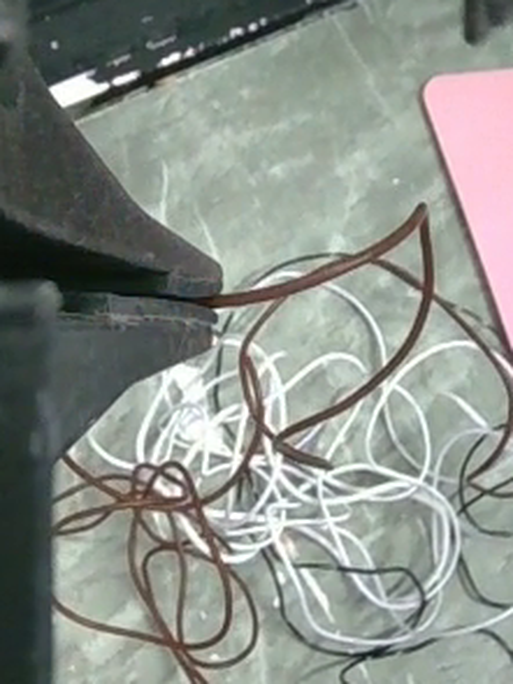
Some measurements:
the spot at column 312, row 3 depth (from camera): 44.6 cm
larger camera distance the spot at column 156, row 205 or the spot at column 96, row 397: The spot at column 156, row 205
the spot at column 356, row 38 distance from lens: 44.7 cm
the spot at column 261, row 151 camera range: 42.0 cm
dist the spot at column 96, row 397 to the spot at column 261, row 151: 33.5 cm
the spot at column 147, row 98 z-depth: 41.7 cm
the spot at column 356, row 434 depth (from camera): 38.9 cm
